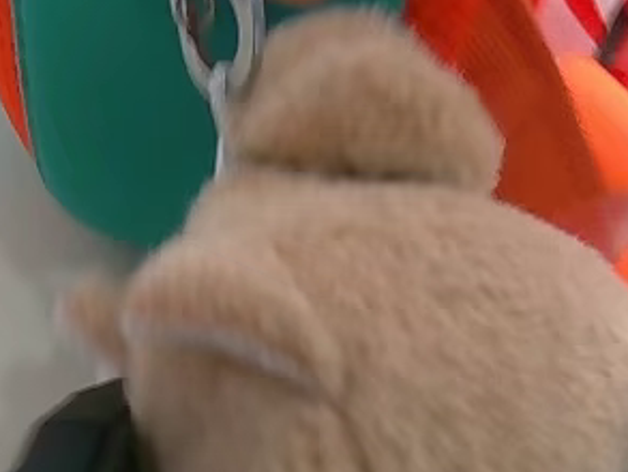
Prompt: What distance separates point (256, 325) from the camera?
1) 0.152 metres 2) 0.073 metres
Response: 2

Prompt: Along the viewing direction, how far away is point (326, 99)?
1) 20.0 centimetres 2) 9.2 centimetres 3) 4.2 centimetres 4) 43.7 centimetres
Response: 2

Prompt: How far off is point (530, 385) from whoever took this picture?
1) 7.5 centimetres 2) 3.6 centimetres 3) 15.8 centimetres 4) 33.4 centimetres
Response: 1

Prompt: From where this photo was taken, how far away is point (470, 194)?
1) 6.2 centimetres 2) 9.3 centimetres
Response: 2

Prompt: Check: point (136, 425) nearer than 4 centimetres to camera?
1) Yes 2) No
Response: 2

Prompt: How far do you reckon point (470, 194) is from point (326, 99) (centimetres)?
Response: 1.8 centimetres

